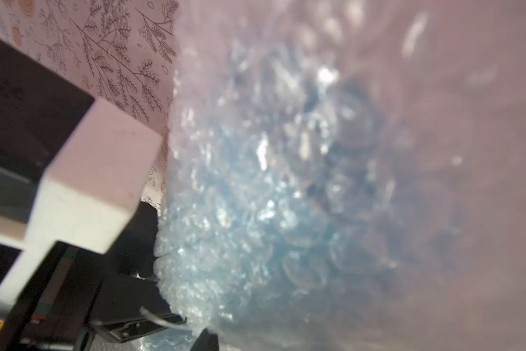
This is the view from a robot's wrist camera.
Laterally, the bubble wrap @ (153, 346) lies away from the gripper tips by 6.8 centimetres left.
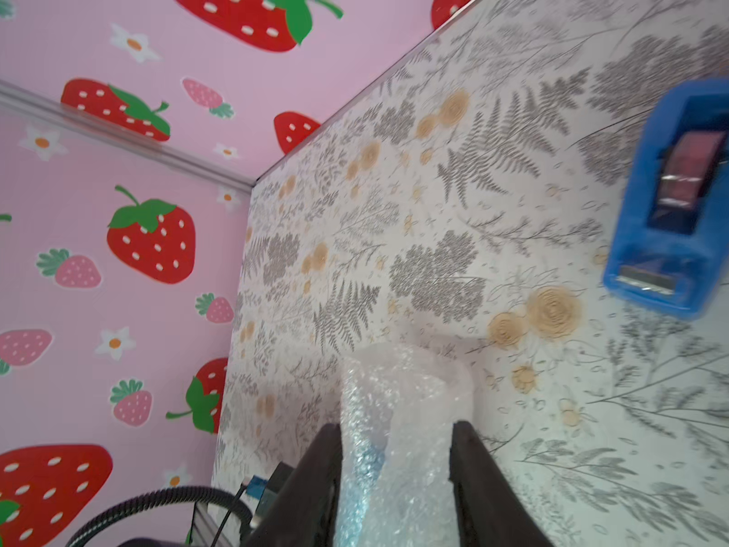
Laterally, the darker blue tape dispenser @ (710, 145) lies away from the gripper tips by 15.5 centimetres right.
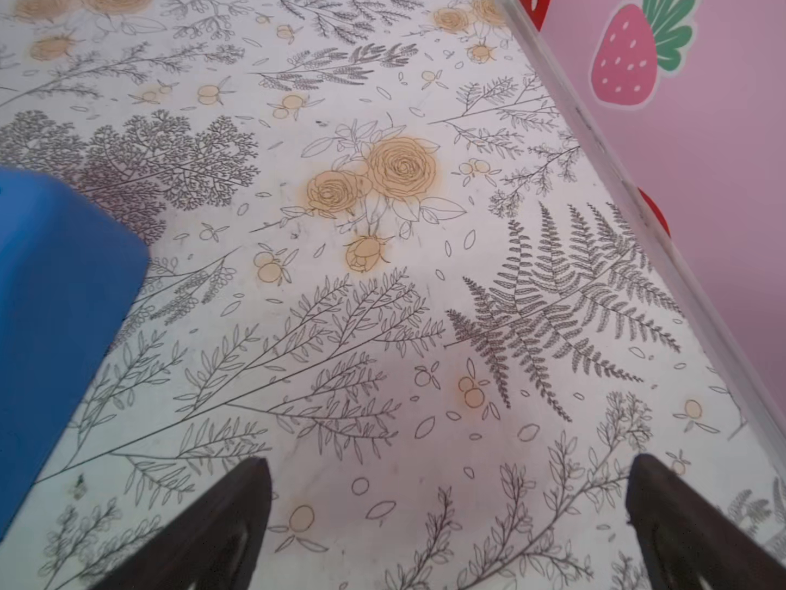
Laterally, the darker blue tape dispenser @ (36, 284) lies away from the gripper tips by 13.5 centimetres left.
